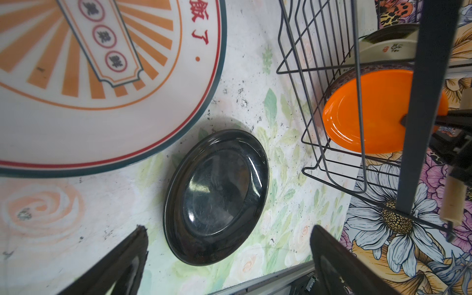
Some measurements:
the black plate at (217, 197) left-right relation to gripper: left
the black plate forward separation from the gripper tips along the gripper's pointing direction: 8.9 cm
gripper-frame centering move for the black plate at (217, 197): left by 1.4 cm and down by 5.7 cm
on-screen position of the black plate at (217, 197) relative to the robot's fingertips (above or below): above
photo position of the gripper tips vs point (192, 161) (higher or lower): lower
